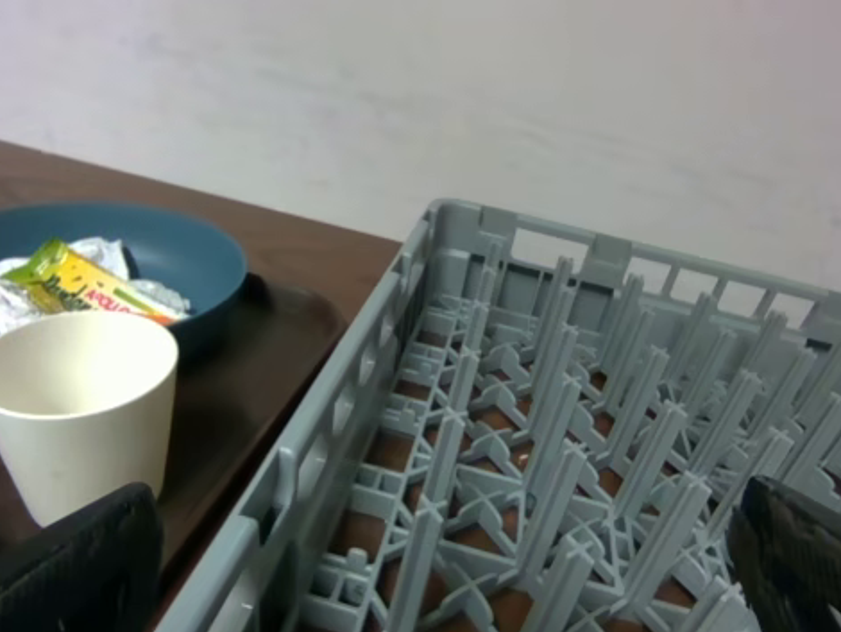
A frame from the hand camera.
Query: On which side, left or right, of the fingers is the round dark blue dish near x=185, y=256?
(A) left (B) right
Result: A
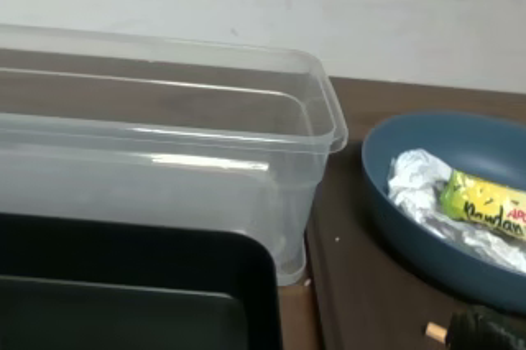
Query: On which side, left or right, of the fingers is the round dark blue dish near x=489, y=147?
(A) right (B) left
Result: A
